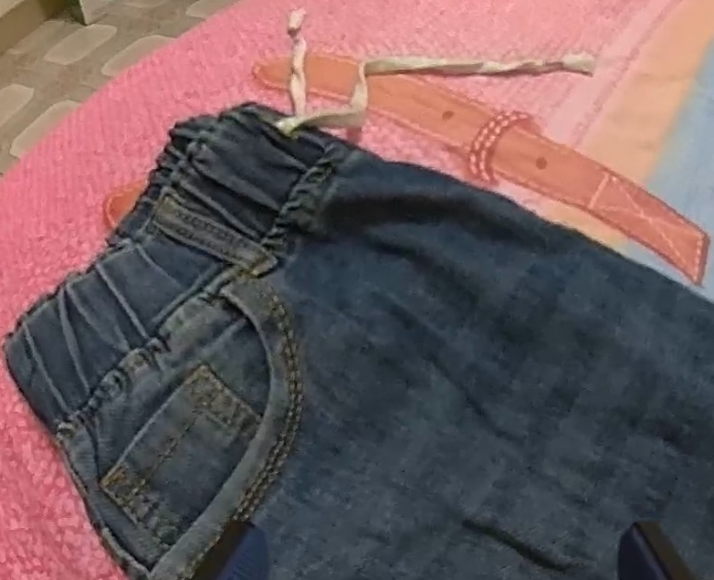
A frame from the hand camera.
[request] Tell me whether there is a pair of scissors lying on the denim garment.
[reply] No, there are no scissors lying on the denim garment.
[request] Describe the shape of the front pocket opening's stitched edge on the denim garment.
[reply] The stitched edge of the pocket opening is curved.
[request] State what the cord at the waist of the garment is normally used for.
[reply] It is normally used to tighten the waist so the garment stays up.
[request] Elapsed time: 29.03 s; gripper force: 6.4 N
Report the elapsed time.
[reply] The elapsed time is 29.03 s.
[request] closest to cam between the elastic waistband seen at 202,253 and the spot at 695,204? Reply in plain English.
[reply] The elastic waistband seen at 202,253 is in front.
[request] Distance from camera to the white drawstring seen at 299,79: does it exceed 10 cm?
[reply] yes
